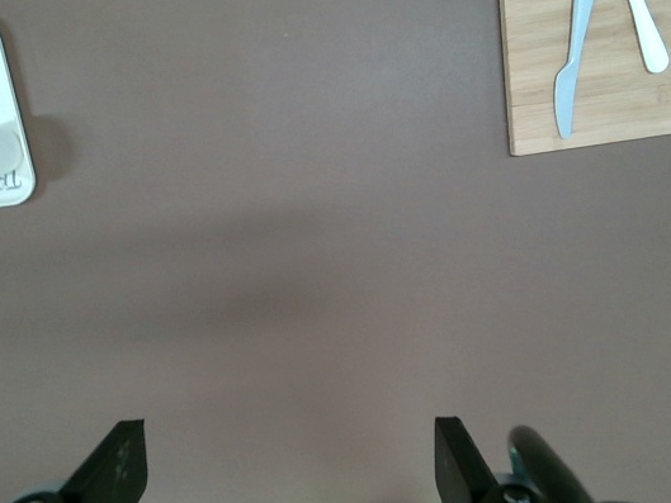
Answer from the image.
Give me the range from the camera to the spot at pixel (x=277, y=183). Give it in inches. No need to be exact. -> Roughly 23 in from the viewpoint.
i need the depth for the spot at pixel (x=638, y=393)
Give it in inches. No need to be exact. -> 25 in from the camera.
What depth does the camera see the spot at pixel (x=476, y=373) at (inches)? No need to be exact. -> About 25 in from the camera.
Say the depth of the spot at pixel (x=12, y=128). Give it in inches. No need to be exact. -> That's 22 in.
